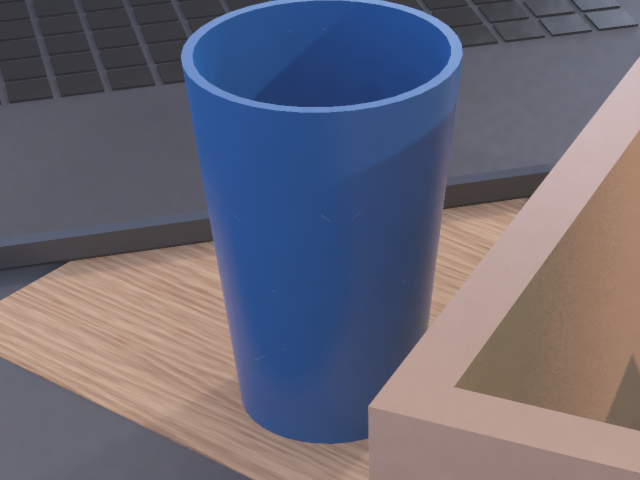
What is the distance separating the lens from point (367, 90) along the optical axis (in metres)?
0.559

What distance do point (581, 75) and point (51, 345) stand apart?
0.240m

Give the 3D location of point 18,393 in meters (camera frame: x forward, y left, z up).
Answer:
(0.579, 0.088, -0.045)

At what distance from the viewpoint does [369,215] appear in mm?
510

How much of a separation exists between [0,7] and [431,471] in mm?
484

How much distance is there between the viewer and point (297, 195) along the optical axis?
19.88 inches

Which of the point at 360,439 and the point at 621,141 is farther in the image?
the point at 360,439

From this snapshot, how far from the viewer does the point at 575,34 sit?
0.763m

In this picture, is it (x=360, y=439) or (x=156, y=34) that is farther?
(x=156, y=34)

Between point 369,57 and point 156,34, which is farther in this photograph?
point 156,34

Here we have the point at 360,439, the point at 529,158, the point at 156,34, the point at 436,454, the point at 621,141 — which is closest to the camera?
the point at 436,454

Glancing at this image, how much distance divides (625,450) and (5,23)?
49.0cm

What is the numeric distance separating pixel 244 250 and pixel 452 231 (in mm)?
147

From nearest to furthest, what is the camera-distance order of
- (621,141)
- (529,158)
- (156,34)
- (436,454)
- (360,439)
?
(436,454), (621,141), (360,439), (529,158), (156,34)

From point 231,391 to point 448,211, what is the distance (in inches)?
4.98

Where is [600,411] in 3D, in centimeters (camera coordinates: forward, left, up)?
(47.0, -6.7, -4.1)

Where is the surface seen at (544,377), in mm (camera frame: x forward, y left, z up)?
(418, -47, -29)

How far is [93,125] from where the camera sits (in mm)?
704

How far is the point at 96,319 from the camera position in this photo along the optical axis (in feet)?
2.012

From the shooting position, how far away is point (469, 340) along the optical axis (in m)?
0.376

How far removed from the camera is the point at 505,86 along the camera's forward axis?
0.724m

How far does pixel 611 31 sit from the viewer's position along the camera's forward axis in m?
0.765

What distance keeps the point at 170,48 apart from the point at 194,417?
0.231 metres
